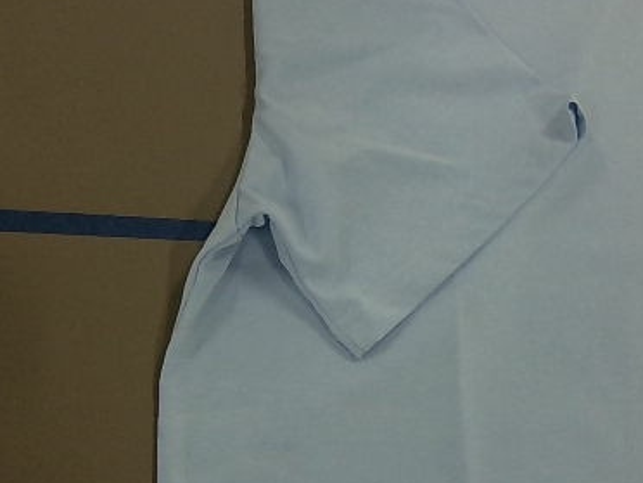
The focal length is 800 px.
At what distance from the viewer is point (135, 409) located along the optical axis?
0.34 m

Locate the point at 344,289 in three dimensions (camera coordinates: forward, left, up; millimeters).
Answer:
(376, -11, -23)

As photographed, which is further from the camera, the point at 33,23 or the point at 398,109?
the point at 398,109

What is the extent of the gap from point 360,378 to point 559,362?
0.10 meters

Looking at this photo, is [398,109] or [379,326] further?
[398,109]

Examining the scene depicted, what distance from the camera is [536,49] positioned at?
0.45m

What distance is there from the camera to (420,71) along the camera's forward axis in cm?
42.3

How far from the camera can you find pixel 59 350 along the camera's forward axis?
0.34m

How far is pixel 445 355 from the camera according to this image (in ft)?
1.25

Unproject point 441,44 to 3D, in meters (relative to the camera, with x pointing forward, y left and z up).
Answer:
(0.431, -0.063, 0.104)

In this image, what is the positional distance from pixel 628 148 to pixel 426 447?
201mm

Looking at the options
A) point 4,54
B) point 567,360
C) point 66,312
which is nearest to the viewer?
point 66,312

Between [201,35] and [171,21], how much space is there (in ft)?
0.05

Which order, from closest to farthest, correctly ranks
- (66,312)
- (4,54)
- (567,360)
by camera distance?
1. (66,312)
2. (4,54)
3. (567,360)

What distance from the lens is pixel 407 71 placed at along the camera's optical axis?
0.42 m

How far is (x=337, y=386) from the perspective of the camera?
36.3 centimetres

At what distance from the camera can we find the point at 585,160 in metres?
0.43

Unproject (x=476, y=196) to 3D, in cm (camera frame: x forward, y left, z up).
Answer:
(41.0, -7.8, 2.2)

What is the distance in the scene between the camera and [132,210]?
363 mm

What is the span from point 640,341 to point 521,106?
135 millimetres

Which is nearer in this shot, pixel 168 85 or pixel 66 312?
pixel 66 312

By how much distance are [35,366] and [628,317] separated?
28.6 centimetres

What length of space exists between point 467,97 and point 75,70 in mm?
197
